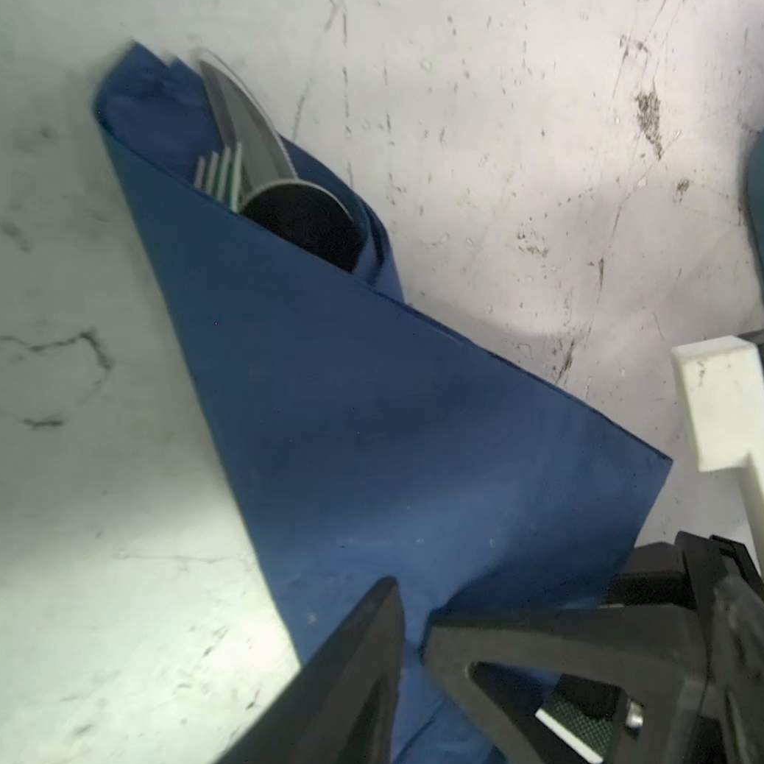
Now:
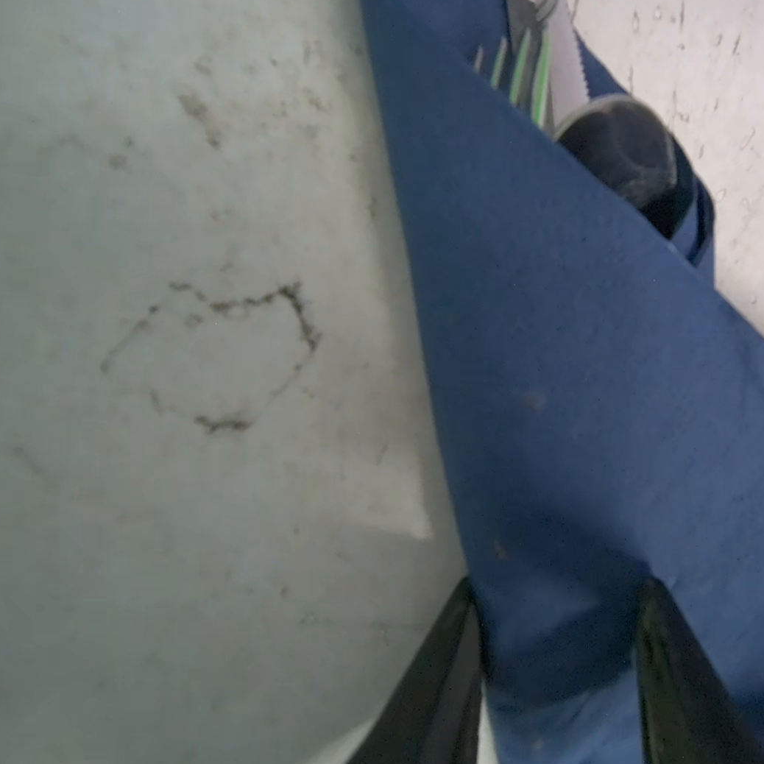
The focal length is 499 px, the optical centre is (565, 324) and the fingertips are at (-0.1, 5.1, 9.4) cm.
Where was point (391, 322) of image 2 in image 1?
[164, 348]
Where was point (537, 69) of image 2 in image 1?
[234, 167]
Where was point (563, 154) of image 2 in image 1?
[246, 221]
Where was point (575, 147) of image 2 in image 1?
[256, 215]
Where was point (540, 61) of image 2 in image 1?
[235, 162]
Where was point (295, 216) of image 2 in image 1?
[88, 288]
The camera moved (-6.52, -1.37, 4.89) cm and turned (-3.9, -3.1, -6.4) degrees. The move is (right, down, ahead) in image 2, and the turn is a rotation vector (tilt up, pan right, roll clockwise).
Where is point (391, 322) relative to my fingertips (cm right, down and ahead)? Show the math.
Match in image 1: (164, 348)
Lens distortion: small
With the camera's turn undone = (164, 348) rotated by (3.9, 3.1, 6.4) degrees = (208, 272)
Shift in x = 208 - 391 = -183 px
Pixels from centre = 208 - 565 = -357 px
Depth = (focal length * move right - pixels from centre * move ahead) / shift = (499 * (-6.52) - (-357) * 4.89) / (-183) = (-3253.48 - (-1745.73)) / (-183) = -1507.75 / (-183) = 8.2 cm
Right of the camera = (x - centre x) * depth / focal length = (391 - 565) * 8.2 / 499 = -2.9 cm
Down from the camera = (y - centre y) * depth / focal length = (322 - 324) * 8.2 / 499 = 0.0 cm
Offset = (right, down, depth) - fingertips = (-2.9, 0.0, 8.2) - (-0.1, 5.1, 9.4) = (-2.8, -5.1, -1.2) cm
Would the fingertips close on that exact spot? no
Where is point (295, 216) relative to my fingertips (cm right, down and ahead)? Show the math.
Match in image 1: (88, 288)
Lens distortion: small
With the camera's turn undone = (88, 288) rotated by (3.9, 3.1, 6.4) degrees = (141, 207)
Shift in x = 141 - 295 = -154 px
Pixels from centre = 141 - 565 = -424 px
Depth = (focal length * move right - pixels from centre * move ahead) / shift = (499 * (-6.52) - (-424) * 4.89) / (-154) = (-3253.48 - (-2073.36)) / (-154) = -1180.12 / (-154) = 7.7 cm
Right of the camera = (x - centre x) * depth / focal length = (295 - 565) * 7.7 / 499 = -4.2 cm
Down from the camera = (y - centre y) * depth / focal length = (216 - 324) * 7.7 / 499 = -1.7 cm
Offset = (right, down, depth) - fingertips = (-4.2, -1.7, 7.7) - (-0.1, 5.1, 9.4) = (-4.1, -6.8, -1.7) cm
Would the fingertips close on that exact spot? no
